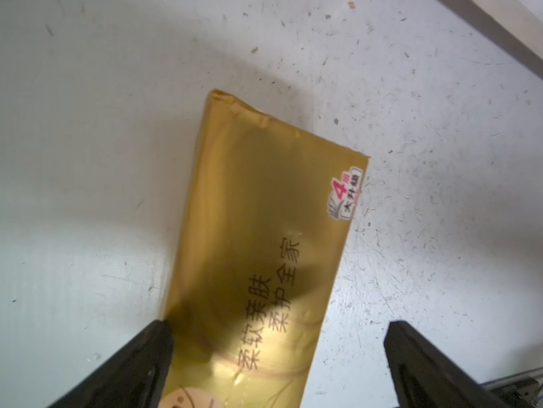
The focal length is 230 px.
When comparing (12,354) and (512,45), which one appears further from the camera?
(512,45)

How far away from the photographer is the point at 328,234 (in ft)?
0.345

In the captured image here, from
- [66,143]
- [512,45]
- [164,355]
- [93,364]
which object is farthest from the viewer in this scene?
[512,45]

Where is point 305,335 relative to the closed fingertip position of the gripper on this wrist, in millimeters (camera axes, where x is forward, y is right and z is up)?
(13, 13, -8)

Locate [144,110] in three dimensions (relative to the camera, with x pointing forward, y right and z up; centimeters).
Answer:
(13.8, -7.5, 5.2)

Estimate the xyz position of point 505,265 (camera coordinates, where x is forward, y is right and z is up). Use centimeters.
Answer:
(30.6, 32.9, -8.0)

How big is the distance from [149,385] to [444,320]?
33.4 cm

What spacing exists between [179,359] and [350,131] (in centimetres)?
18.2

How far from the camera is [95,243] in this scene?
0.141m

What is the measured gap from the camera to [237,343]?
0.101m

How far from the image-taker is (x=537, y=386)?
38.4cm

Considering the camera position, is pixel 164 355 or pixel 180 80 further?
pixel 180 80

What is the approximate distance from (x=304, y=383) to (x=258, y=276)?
0.060 metres

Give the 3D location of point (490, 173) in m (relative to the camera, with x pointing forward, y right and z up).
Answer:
(0.262, 0.263, 0.034)

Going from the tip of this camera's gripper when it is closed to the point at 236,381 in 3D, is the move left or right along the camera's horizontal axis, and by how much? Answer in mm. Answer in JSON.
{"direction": "left", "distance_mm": 19}

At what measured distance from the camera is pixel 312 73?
168 millimetres

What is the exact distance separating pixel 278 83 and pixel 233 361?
0.520 ft

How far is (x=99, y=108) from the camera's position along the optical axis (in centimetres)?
13.1

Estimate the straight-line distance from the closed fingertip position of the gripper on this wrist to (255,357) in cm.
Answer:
2.0

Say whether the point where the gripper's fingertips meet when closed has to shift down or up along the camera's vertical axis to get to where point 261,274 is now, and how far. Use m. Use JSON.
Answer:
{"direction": "up", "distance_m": 0.021}

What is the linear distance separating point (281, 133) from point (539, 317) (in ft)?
1.860

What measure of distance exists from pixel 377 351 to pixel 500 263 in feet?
0.720

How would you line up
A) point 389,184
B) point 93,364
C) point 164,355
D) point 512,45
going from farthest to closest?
point 512,45 → point 389,184 → point 93,364 → point 164,355

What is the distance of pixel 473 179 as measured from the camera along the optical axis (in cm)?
25.2

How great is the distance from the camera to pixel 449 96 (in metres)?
0.219

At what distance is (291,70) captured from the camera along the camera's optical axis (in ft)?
0.533

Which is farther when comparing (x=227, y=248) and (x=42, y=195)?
(x=42, y=195)
